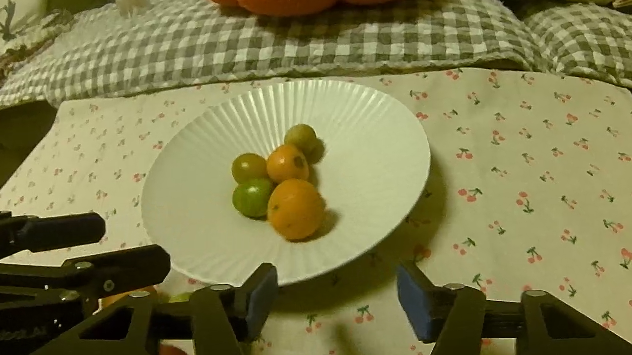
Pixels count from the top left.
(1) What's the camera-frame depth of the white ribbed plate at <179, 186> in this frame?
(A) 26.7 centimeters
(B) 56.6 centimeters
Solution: A
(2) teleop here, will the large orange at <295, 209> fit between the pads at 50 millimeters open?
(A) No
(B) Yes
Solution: B
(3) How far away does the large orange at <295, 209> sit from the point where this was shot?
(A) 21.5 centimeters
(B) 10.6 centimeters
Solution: A
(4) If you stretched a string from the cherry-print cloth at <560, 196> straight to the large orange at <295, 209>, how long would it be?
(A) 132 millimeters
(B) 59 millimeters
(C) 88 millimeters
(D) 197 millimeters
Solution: D
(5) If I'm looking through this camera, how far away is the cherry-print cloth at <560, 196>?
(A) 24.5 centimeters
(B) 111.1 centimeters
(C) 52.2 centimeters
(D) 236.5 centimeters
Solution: A
